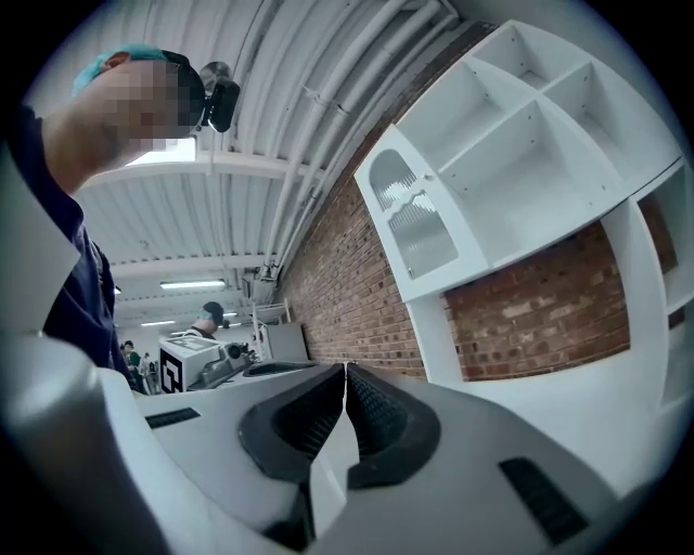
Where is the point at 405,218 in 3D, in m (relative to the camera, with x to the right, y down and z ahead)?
(0.204, -0.219, 0.540)

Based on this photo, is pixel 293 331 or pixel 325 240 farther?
pixel 293 331

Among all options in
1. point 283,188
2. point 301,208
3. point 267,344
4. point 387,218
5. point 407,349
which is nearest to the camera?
point 387,218

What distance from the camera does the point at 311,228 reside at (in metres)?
1.975

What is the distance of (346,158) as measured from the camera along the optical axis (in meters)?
1.236

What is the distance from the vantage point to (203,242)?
2.070 metres

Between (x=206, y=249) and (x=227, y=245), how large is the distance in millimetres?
394

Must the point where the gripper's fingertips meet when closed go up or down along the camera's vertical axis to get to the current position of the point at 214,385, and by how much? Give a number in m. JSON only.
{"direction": "down", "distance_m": 0.055}

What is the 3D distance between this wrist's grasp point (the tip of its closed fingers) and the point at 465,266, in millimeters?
424

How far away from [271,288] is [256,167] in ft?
9.954

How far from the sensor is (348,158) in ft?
4.070

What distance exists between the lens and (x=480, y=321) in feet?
1.928

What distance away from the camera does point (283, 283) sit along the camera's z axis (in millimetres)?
3291

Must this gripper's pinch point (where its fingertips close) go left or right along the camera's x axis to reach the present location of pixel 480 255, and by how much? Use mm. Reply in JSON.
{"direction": "right", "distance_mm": 338}

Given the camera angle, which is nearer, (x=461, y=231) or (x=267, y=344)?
(x=461, y=231)

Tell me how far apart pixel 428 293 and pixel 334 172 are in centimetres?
140.0

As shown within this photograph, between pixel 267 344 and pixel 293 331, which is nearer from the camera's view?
pixel 267 344

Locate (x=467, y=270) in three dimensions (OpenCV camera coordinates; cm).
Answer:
(31.4, -2.6, 37.0)

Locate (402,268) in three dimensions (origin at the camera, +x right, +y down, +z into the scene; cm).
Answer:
(19.5, -4.2, 55.5)

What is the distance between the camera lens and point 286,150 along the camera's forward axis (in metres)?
1.317

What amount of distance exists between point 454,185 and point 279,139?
5.139 feet

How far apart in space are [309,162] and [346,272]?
1.234 meters

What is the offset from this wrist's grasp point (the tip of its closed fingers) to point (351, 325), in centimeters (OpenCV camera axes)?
(4.9, 34.5, 130.0)

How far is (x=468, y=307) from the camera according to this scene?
0.633 metres

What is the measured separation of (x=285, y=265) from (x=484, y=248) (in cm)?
307.9

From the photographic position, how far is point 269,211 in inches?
80.46

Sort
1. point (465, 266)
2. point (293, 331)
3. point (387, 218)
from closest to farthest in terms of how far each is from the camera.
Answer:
point (465, 266) → point (387, 218) → point (293, 331)
